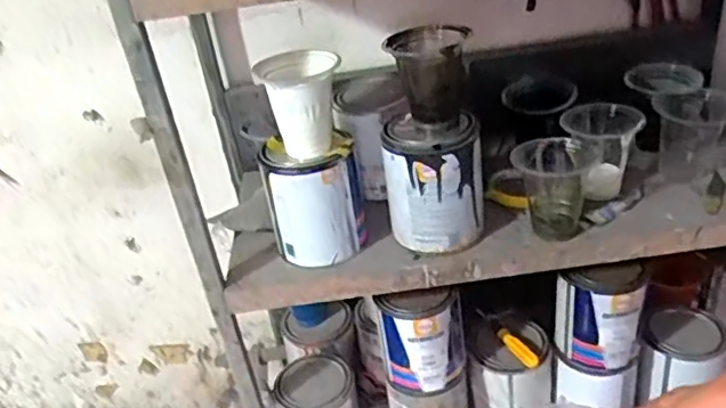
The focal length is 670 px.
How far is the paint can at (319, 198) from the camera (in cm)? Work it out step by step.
Opposite edges: (278, 135), (301, 267)
True size ~ 15.2 cm
Size in the image = sqrt((301 - 278)**2 + (267 - 135)**2) = 134 px
Distance from the camera = focal length * true size / size in the image = 670 * 15.2 / 134 = 76.0 cm
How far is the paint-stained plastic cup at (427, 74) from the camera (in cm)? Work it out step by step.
Opposite edges: (427, 24), (427, 123)
True size ~ 10.4 cm
Size in the image = 123 - 24 = 99 px
Distance from the camera = focal length * true size / size in the image = 670 * 10.4 / 99 = 70.4 cm
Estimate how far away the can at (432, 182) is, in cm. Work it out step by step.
Opposite edges: (432, 124), (432, 253)
True size ~ 14.5 cm
Size in the image = 253 - 124 = 129 px
Distance from the camera = focal length * true size / size in the image = 670 * 14.5 / 129 = 75.3 cm
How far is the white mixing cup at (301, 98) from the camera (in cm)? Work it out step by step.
Opposite edges: (301, 49), (301, 161)
True size ~ 12.0 cm
Size in the image = 161 - 49 = 112 px
Distance from the camera = focal length * true size / size in the image = 670 * 12.0 / 112 = 71.8 cm
